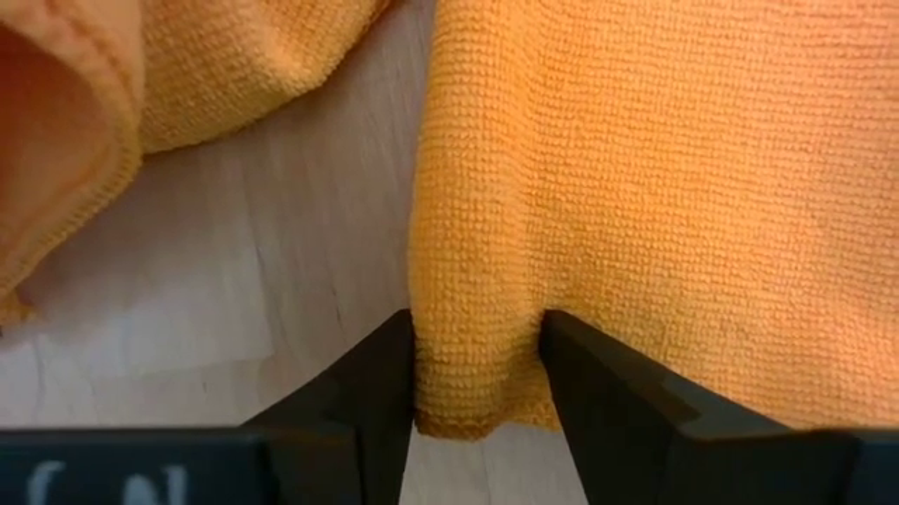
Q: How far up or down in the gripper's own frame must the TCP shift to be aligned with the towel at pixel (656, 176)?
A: up by 3.4 centimeters
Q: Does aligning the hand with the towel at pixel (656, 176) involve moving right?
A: yep
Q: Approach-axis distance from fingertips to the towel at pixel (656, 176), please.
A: 1.4 centimeters
